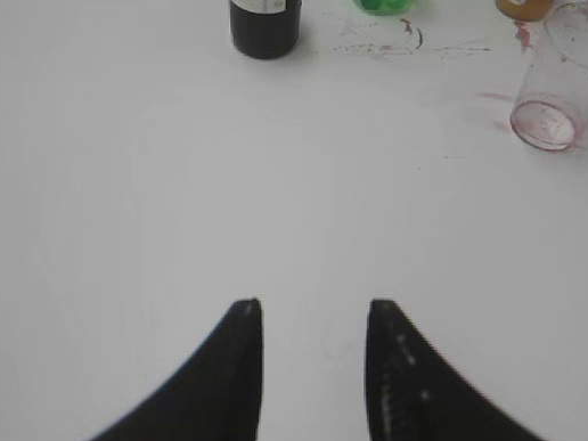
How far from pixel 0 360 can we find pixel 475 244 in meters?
0.307

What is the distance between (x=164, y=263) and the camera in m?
0.371

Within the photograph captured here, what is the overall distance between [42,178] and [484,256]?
318 mm

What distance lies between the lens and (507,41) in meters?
0.536

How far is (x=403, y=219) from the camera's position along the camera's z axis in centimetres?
40.1

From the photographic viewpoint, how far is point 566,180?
1.418 feet

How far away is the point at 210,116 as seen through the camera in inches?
17.83

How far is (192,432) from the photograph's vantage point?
0.239ft

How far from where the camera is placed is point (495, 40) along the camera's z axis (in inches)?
21.10

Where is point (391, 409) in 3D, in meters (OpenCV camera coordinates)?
(0.016, 0.031, 0.094)

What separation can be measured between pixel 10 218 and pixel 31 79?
144 mm

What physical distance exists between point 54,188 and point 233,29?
20.4cm

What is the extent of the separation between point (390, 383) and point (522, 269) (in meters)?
0.319

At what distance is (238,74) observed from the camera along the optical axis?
485 mm

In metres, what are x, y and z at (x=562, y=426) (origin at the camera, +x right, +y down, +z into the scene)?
(0.151, 0.116, 0.321)

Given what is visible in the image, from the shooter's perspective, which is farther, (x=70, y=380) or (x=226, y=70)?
(x=226, y=70)

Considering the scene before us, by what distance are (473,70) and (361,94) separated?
11.3 centimetres

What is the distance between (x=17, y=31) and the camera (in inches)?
19.84

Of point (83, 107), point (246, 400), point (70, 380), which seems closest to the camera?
point (246, 400)

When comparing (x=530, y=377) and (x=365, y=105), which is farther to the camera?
(x=365, y=105)

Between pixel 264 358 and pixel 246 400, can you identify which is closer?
pixel 246 400

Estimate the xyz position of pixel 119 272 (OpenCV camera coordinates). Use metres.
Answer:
(-0.112, 0.033, 0.365)

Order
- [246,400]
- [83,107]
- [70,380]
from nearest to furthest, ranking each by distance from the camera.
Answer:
1. [246,400]
2. [70,380]
3. [83,107]
